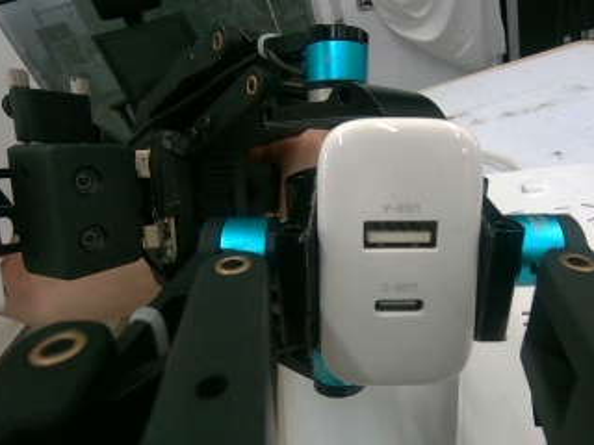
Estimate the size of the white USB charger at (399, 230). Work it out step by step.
Physical size ≈ 5.8 cm
Edges: (399, 119), (399, 384)
Size in pixels = 384 - 119 = 265 px
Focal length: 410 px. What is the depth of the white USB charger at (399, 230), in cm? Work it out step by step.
Distance = focal length · physical size / size in pixels = 410 · 5.8 / 265 = 9.0 cm
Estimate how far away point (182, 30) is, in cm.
190.9
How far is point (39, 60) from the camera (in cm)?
228.1
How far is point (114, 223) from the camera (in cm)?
13.0
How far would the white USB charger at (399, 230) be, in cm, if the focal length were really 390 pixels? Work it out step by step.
Distance = focal length · physical size / size in pixels = 390 · 5.8 / 265 = 8.5 cm
